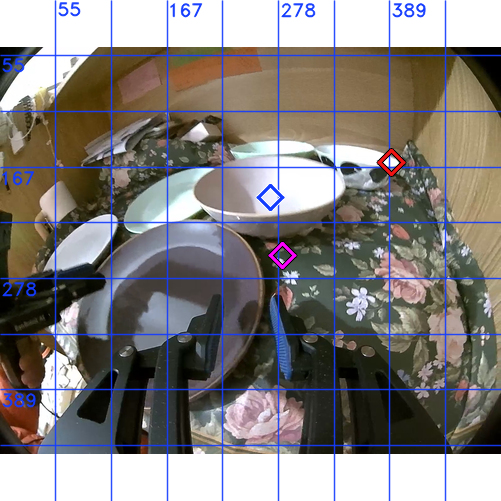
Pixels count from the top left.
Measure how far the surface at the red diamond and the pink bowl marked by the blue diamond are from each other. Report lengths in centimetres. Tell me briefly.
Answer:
approx 22.7 centimeters
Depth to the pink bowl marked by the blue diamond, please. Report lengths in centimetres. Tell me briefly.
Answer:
24.1 centimeters or so.
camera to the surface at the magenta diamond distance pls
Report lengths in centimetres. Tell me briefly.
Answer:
17.7 centimeters, roughly.
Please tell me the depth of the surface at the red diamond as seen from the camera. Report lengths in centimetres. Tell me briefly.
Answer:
Looks like 22.6 centimeters.
